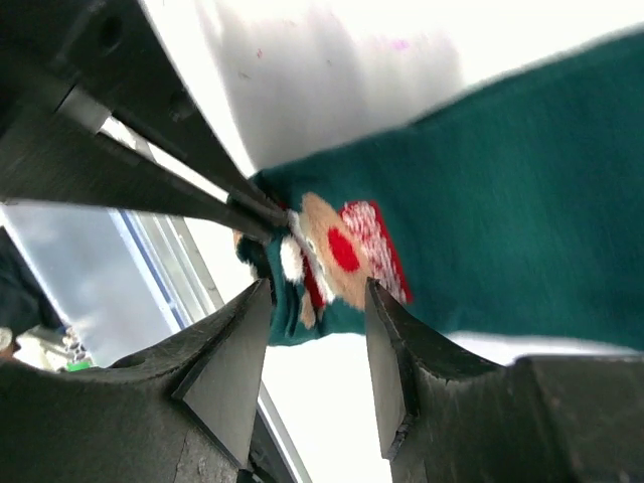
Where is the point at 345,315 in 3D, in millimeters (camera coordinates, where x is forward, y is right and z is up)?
(181, 7, -35)

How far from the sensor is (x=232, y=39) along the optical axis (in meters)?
0.167

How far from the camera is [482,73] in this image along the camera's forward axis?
0.114m

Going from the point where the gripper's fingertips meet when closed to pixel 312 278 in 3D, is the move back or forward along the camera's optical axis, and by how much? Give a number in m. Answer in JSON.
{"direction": "forward", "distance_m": 0.033}

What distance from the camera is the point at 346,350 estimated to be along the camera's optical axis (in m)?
0.211

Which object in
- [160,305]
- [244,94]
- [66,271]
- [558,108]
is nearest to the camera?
[558,108]

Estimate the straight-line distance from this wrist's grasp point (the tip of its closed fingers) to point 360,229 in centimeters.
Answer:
2.8

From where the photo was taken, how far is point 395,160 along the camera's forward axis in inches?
5.35

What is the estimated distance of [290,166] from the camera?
6.72 inches

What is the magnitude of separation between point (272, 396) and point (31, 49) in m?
0.267

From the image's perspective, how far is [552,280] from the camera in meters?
0.118

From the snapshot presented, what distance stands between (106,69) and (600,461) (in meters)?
0.101

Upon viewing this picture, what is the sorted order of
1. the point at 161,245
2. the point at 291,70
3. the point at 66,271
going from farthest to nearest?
1. the point at 66,271
2. the point at 161,245
3. the point at 291,70

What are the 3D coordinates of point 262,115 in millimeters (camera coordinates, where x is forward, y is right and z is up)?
(175, -30, 55)

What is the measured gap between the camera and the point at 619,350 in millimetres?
115

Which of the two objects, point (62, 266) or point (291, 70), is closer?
point (291, 70)

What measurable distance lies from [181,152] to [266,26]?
0.070 m

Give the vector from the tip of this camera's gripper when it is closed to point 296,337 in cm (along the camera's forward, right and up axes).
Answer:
(4.0, -1.1, -2.8)

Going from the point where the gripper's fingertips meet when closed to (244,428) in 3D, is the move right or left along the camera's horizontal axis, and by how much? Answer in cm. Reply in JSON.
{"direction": "left", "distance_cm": 1.8}

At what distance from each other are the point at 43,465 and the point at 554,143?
12.2 centimetres

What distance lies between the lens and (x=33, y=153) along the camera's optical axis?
79 mm

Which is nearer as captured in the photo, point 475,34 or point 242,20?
point 475,34

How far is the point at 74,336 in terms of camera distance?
0.653 meters

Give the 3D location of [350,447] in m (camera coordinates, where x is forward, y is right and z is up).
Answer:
(0.252, 0.013, -0.133)

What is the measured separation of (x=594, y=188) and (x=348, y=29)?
9.1cm

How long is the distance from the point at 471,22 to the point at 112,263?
0.375 meters

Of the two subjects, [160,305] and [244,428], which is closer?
[244,428]
